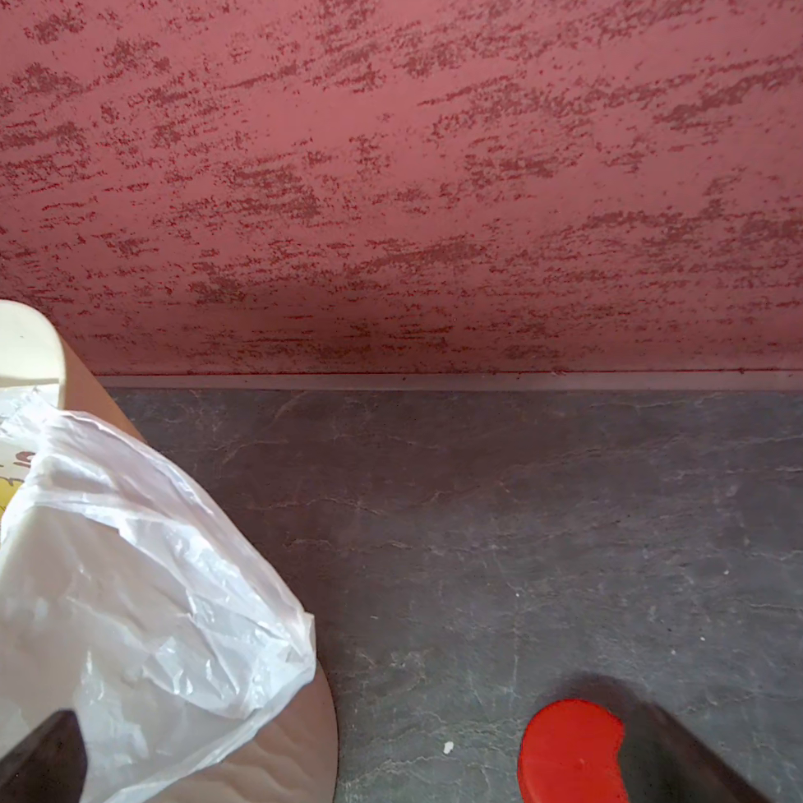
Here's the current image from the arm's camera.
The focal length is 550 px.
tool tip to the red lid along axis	13.0 cm
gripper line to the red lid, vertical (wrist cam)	19.8 cm down
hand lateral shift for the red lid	11.8 cm right
